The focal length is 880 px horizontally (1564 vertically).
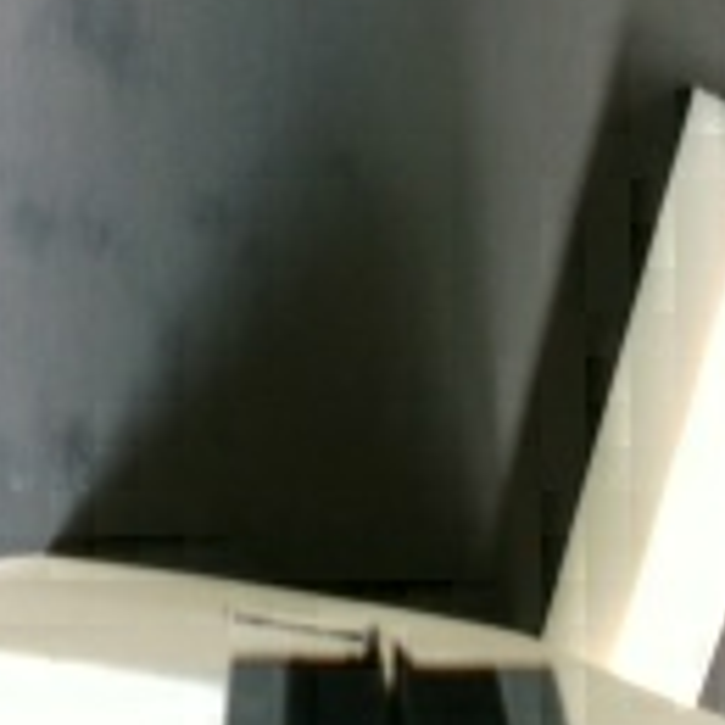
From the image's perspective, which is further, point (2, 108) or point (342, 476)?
point (342, 476)

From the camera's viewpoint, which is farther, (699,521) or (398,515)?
(398,515)

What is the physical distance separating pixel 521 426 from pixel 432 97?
53 millimetres

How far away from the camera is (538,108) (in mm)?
189

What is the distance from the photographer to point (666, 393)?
18.8 centimetres

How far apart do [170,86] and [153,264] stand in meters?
0.024

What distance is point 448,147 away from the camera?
0.191 m

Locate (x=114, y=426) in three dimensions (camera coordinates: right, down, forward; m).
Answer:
(-0.058, 0.008, 0.206)

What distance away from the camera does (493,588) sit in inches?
8.91

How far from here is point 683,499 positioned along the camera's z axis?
0.185 m

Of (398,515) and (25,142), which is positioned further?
(398,515)

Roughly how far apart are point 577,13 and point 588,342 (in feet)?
0.149

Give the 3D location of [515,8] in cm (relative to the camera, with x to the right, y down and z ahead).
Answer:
(3.2, -4.1, 18.2)

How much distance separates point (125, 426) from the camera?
0.206 m

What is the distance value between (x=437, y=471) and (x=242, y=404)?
0.048m

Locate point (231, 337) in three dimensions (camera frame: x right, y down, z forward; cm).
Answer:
(-3.0, -0.3, 20.1)

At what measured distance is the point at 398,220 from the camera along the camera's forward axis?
195 mm

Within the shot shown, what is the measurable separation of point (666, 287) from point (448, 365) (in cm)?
4.8

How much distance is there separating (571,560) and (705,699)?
50mm

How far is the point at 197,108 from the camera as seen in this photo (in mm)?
184

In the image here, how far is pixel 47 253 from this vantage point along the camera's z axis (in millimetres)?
192
